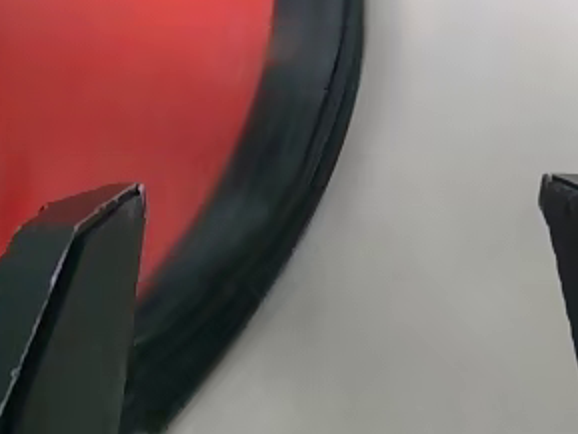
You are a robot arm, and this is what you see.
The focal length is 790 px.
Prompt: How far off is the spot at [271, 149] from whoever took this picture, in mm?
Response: Looks like 162 mm.

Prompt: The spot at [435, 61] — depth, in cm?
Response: Somewhere near 18.1 cm.

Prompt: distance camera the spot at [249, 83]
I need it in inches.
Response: Somewhere near 6.6 in.

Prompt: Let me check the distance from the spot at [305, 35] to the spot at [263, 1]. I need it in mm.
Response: 13 mm or so.

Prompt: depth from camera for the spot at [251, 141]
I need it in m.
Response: 0.163 m or so.

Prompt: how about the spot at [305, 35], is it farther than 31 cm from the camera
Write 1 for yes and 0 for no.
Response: 0

